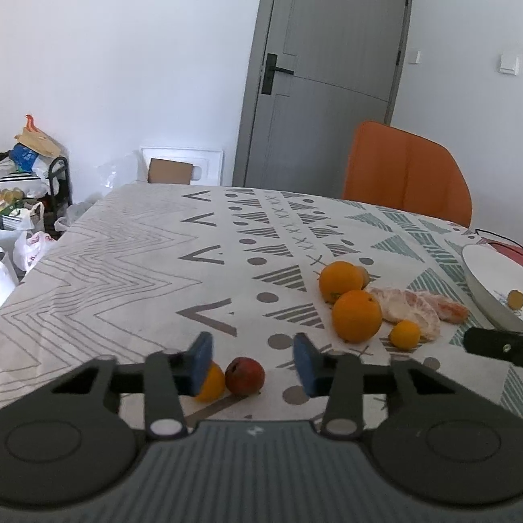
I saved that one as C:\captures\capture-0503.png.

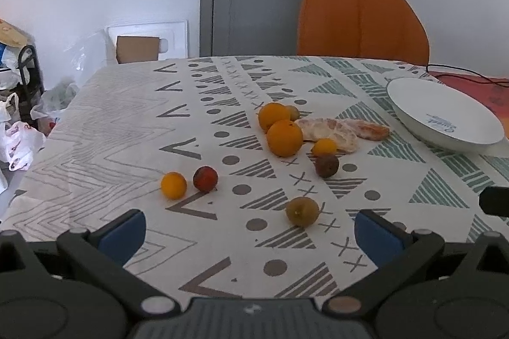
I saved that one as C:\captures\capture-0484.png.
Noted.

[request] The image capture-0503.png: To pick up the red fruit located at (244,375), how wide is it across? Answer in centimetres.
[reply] Roughly 2.4 cm
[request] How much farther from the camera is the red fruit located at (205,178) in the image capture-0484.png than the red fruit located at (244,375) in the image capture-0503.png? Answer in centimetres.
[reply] 12.7 cm
